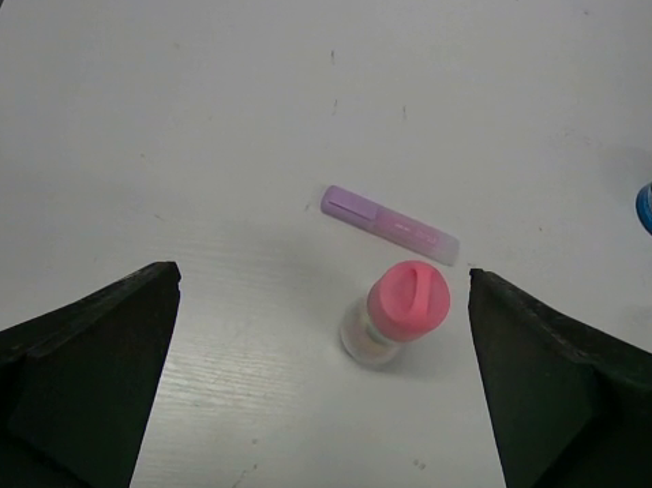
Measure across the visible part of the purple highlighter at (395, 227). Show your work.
Physical size ≈ 12.0 cm
Endpoints: (324, 197), (457, 253)
Apparent size = √((457 - 324)² + (253 - 197)²) = 144 px
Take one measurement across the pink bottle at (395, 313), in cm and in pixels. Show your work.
Physical size ≈ 3.7 cm
Endpoints: (371, 290), (419, 337)
Apparent size = √((419 - 371)² + (337 - 290)²) = 67 px
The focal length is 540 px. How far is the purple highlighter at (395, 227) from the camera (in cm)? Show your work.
Depth = focal length × physical size / apparent size = 540 × 12.0 / 144 = 45.0 cm
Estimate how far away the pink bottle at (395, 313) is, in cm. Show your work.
Depth = focal length × physical size / apparent size = 540 × 3.7 / 67 = 29.8 cm
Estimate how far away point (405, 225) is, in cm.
43.8
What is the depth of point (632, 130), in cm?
52.8
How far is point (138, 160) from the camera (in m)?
0.431
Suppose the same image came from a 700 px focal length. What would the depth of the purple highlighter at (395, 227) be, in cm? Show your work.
Depth = focal length × physical size / apparent size = 700 × 12.0 / 144 = 58.3 cm
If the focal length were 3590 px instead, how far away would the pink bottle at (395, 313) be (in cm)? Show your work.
Depth = focal length × physical size / apparent size = 3590 × 3.7 / 67 = 198.3 cm
